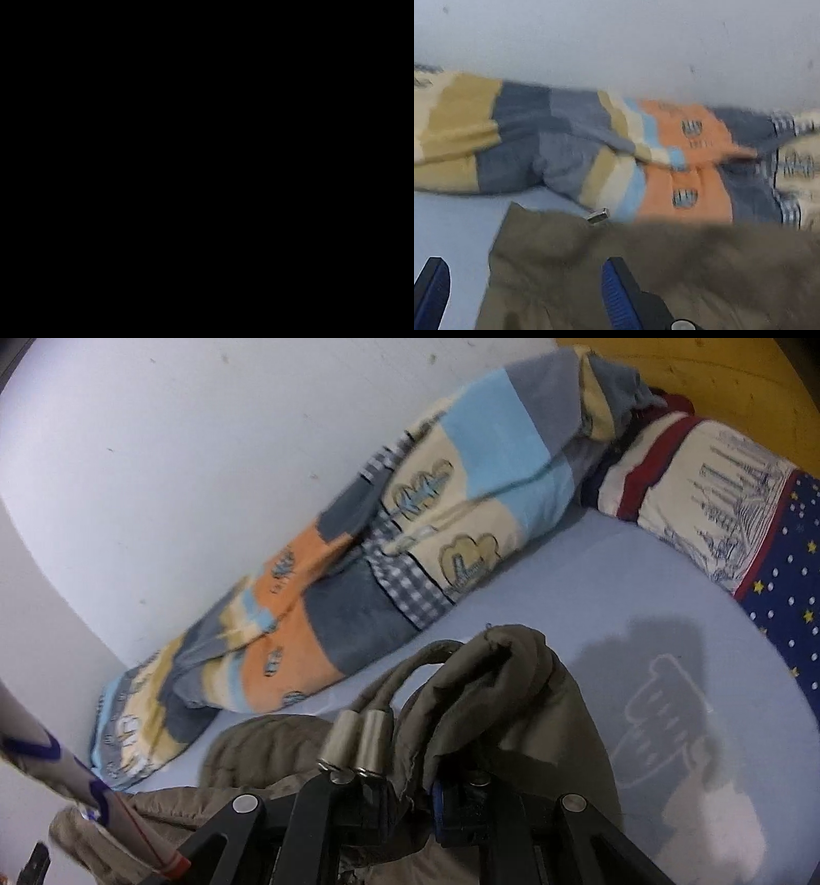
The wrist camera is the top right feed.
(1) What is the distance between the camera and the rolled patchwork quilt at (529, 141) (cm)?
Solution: Around 47.6 cm.
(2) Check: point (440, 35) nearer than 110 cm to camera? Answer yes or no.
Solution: Yes.
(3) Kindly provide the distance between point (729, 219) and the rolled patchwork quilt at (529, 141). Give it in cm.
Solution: Around 33.9 cm.
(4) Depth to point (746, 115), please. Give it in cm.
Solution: Around 70.5 cm.
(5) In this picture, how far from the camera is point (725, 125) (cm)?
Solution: Around 67.2 cm.
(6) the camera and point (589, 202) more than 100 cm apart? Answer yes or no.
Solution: No.
